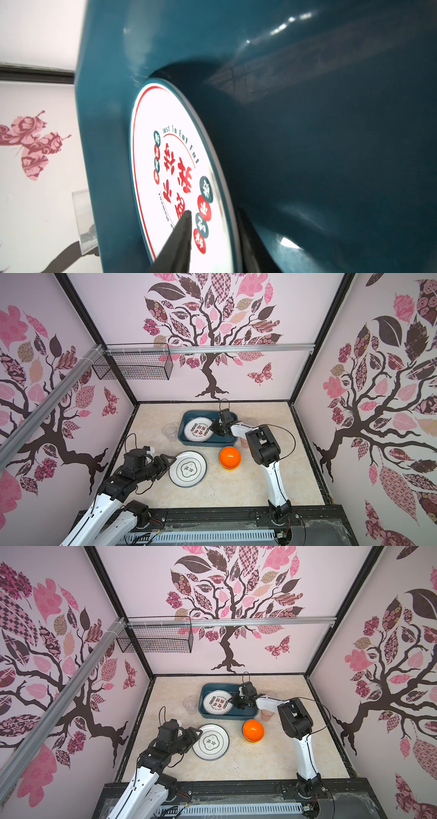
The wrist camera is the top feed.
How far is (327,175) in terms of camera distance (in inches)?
2.73

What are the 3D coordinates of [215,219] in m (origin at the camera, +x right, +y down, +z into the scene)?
(0.002, 0.060, 0.111)

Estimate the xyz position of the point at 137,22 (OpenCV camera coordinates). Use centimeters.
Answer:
(-3.5, -4.7, 7.1)

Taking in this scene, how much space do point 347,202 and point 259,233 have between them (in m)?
0.06

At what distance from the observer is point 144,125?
18.7cm

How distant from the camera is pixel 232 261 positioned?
0.07 m

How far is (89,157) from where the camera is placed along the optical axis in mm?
193

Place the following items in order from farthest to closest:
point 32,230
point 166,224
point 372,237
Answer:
point 32,230 > point 166,224 > point 372,237

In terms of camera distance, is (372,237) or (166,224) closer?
(372,237)

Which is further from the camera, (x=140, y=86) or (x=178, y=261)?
(x=140, y=86)

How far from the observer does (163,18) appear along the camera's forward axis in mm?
67

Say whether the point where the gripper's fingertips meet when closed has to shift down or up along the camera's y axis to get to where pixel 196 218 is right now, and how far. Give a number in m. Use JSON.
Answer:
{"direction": "down", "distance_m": 0.022}

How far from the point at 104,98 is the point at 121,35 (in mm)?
120

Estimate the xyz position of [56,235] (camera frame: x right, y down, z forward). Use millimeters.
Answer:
(-471, 297, 459)

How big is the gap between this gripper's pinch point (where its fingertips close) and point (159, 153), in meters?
0.11

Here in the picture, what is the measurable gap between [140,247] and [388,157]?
27.6 centimetres

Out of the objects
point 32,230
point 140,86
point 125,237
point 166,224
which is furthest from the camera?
point 32,230

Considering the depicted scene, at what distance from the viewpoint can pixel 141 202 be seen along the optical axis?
21.1cm

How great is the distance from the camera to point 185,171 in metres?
0.14

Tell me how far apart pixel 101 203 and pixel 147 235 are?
7.2cm

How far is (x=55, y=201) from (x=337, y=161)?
693 mm

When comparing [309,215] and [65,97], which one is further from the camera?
[65,97]

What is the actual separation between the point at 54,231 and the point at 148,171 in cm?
51.8

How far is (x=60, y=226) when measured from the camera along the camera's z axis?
0.47 meters

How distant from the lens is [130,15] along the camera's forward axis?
67 millimetres

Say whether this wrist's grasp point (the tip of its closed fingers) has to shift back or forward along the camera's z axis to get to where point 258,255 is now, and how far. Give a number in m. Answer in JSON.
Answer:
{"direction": "back", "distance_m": 0.034}

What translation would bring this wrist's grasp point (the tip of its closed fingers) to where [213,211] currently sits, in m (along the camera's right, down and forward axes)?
(0.002, 0.005, 0.018)
